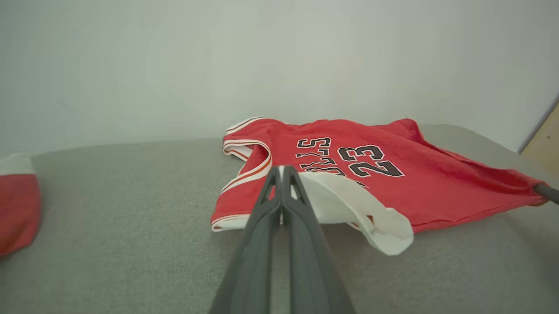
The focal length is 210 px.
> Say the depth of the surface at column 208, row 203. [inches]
10.0 in
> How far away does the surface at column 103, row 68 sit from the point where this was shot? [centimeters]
43.0 cm
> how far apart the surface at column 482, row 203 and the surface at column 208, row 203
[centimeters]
34.7 cm
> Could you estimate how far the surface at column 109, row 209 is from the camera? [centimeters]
23.8 cm
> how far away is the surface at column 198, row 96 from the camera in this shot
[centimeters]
50.8 cm
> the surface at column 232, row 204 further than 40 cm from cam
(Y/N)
N
